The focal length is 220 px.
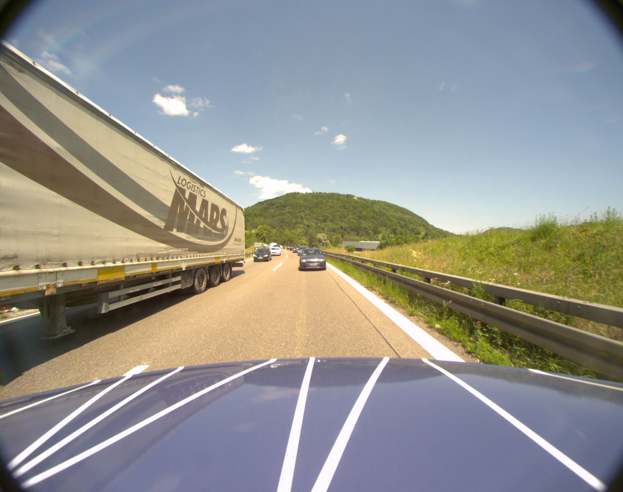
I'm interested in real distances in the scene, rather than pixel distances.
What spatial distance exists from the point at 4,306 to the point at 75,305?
162 cm

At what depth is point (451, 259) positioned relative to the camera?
9788 millimetres

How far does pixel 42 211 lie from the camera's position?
2.96 m

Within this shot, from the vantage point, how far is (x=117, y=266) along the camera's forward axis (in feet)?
13.5

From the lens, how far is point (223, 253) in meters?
9.59

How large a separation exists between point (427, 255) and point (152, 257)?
1232 centimetres

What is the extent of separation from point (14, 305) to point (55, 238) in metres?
0.95

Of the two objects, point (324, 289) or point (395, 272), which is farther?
point (324, 289)

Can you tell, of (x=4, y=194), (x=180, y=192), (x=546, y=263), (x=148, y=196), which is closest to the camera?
(x=4, y=194)

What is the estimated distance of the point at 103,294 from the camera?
3.86m

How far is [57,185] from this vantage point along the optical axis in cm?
316

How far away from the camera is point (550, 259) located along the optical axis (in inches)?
277

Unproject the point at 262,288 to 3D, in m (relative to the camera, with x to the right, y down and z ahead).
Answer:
(-2.04, 1.62, 8.90)

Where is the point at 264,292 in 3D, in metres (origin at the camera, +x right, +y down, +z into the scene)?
(-1.79, 1.62, 8.08)

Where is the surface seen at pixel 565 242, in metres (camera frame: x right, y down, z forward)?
(8.94, -0.20, 7.74)

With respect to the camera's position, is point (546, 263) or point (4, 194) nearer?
point (4, 194)

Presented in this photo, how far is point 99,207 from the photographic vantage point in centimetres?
378

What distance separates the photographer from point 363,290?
791cm

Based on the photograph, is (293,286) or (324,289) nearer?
(324,289)

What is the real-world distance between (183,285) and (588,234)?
43.7 ft

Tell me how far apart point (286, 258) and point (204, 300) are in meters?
23.4

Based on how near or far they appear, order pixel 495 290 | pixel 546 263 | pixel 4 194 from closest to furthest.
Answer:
pixel 4 194 → pixel 495 290 → pixel 546 263

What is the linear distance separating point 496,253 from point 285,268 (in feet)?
39.8
